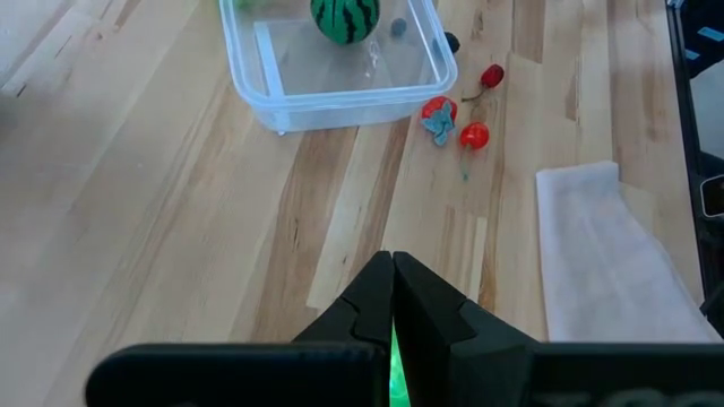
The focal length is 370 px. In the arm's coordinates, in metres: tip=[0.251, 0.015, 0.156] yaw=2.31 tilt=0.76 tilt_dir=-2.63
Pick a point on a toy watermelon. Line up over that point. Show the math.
Toy watermelon: pixel (345, 17)
Where the gripper would land: (331, 321)
Gap right in the image ≈ -0.003 m
Gap up in the image ≈ 0.243 m
Image right, in the arm's axes = (cos(yaw), sin(yaw)) = (cos(2.31), sin(2.31)) = (-0.674, 0.739)
Image up, in the arm's axes = (-sin(yaw), cos(yaw)) = (-0.739, -0.674)
Move = gap right × image right + gap up × image up = -0.003 × (-0.674, 0.739) + 0.243 × (-0.739, -0.674) = (-0.178, -0.166) m
Target = tip + move = (0.251, 0.015) + (-0.178, -0.166) = (0.073, -0.151) m
Distance to move = √((-0.178)² + (-0.166)²) = 0.243 m
Already lined up (within 0.02 m)? 0.243 ≥ 0.02, so no
